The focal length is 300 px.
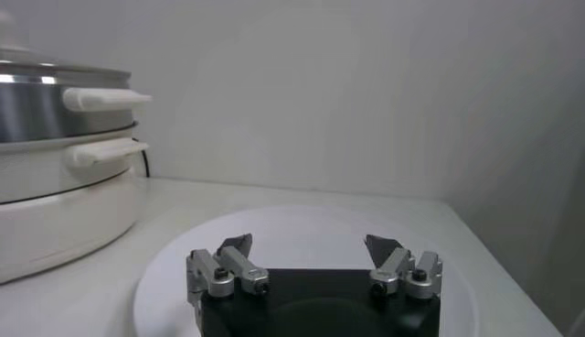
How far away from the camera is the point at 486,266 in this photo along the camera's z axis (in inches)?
14.08

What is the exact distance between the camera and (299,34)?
0.54 metres

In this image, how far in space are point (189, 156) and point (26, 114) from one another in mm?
370

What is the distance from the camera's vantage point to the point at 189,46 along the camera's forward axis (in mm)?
598

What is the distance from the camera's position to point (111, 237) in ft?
1.22

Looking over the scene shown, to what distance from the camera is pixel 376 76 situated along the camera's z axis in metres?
0.53

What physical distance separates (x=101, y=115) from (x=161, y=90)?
1.012ft

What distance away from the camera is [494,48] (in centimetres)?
48.9

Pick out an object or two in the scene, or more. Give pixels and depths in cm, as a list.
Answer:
- plate [302, 238]: 40.4 cm

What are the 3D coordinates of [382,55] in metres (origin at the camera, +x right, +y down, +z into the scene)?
(0.152, -0.200, 0.523)

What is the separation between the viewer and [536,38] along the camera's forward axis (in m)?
0.47

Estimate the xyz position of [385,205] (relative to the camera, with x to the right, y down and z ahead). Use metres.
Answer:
(0.163, 0.065, 0.546)

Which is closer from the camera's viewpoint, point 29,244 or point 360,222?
point 29,244

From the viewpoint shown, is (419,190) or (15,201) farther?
(419,190)

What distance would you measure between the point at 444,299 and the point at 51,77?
431 mm

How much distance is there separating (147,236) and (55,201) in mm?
124

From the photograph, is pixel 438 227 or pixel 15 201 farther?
pixel 438 227

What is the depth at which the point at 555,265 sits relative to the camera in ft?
1.86
